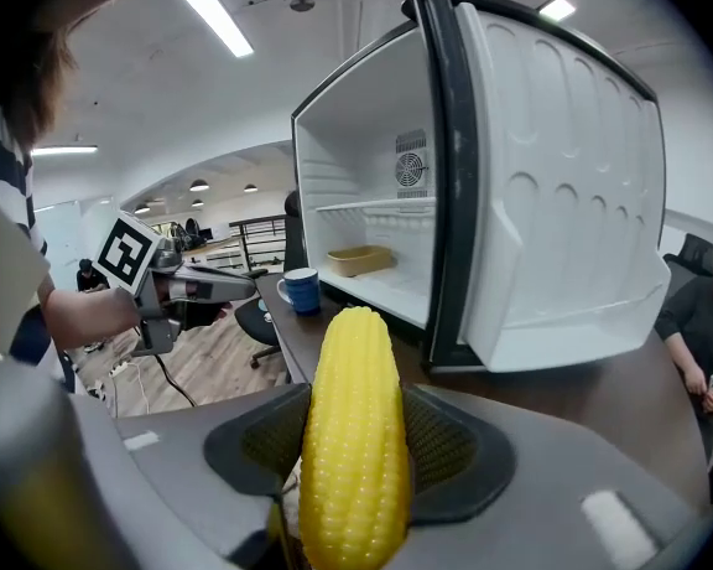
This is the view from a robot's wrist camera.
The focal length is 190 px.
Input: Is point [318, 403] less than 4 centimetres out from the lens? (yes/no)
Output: no
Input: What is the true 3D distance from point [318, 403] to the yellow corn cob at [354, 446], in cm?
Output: about 3.1 centimetres
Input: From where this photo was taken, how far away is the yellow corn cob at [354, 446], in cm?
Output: about 7.4 centimetres
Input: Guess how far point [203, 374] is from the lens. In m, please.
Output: about 1.066 metres
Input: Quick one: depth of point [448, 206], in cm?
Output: about 14.9 centimetres
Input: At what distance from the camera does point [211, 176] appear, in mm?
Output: about 3394 millimetres
